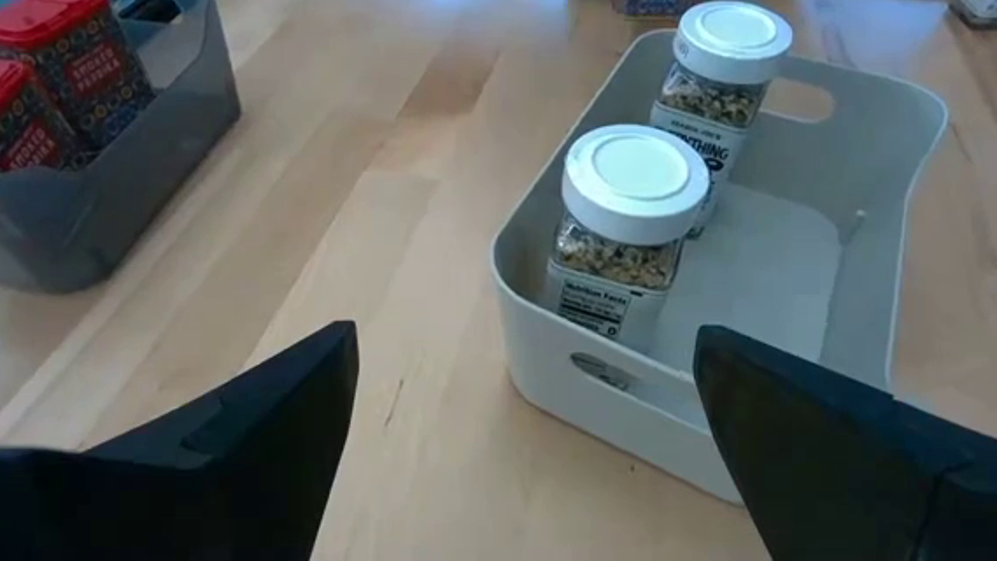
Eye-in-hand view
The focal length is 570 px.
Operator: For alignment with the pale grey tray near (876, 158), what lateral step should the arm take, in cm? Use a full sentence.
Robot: The horizontal offset in the image from the tool tip to the pale grey tray near (876, 158) is 19.1 centimetres right.
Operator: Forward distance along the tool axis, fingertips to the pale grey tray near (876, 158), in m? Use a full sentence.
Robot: Depth-wise, along the approach, the pale grey tray near (876, 158) lies in front of the fingers by 0.176 metres.
